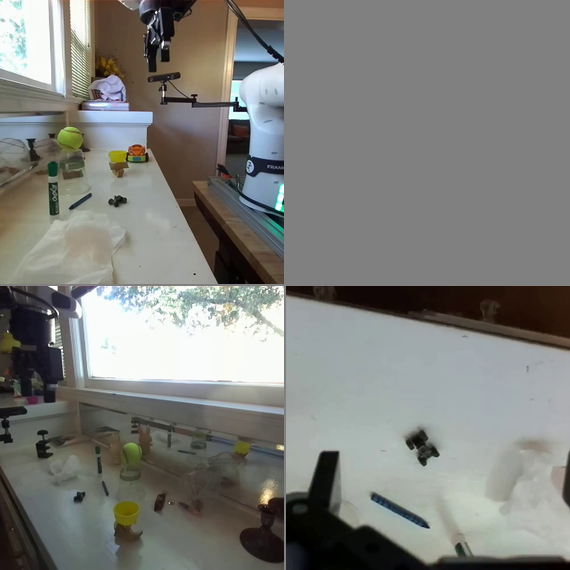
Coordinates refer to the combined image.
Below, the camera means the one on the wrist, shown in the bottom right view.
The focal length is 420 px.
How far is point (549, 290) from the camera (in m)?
1.316
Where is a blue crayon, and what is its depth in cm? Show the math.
Position in the image: (399, 511)
Opposite edges: (370, 495), (429, 527)
Apparent size = √((429 - 370)² + (527 - 495)²) = 67 px
Actual size ≈ 8.6 cm
Depth = focal length × actual size / apparent size = 420 × 8.6 / 67 = 53.9 cm
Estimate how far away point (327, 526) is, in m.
0.107
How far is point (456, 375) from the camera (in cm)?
47.5
